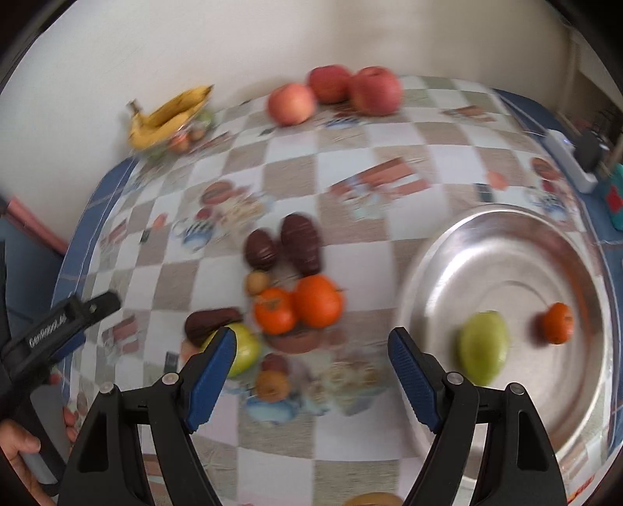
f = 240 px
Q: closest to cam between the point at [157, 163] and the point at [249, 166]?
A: The point at [249, 166]
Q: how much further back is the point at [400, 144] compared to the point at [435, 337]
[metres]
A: 0.080 m
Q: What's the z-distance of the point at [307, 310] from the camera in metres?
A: 0.164 m
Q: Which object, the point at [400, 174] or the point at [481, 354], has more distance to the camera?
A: The point at [400, 174]
